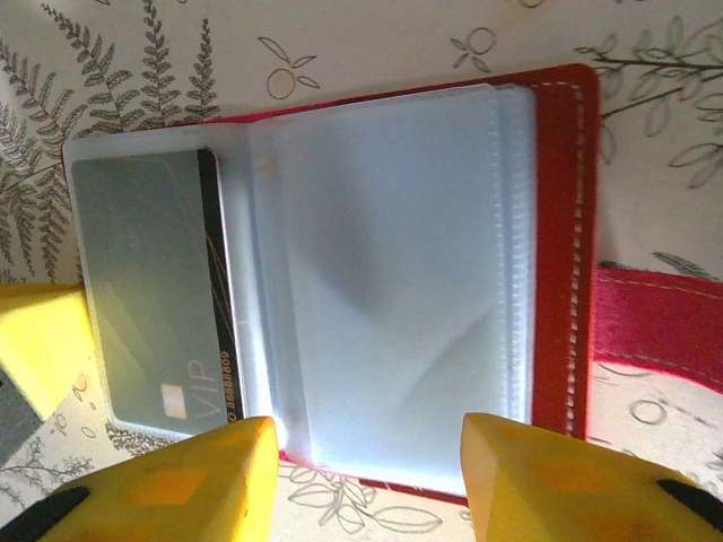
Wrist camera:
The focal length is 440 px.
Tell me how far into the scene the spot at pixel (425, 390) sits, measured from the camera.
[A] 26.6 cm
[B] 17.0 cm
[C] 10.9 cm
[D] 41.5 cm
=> C
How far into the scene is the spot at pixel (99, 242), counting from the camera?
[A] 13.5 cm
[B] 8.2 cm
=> A
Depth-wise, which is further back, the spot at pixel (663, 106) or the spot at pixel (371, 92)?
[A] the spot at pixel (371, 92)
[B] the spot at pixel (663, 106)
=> A
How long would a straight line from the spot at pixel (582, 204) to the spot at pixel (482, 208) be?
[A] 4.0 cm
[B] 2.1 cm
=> B
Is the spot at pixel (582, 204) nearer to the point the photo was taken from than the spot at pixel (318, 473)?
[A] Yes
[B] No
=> A
